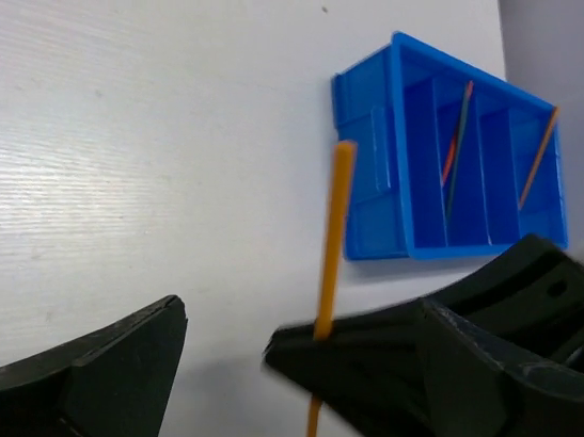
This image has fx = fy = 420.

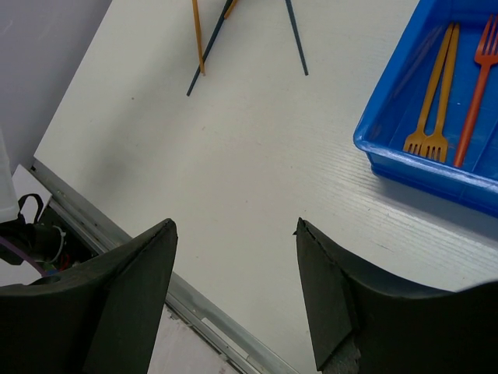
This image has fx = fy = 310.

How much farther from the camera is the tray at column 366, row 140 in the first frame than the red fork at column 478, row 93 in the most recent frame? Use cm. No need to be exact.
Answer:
9 cm.
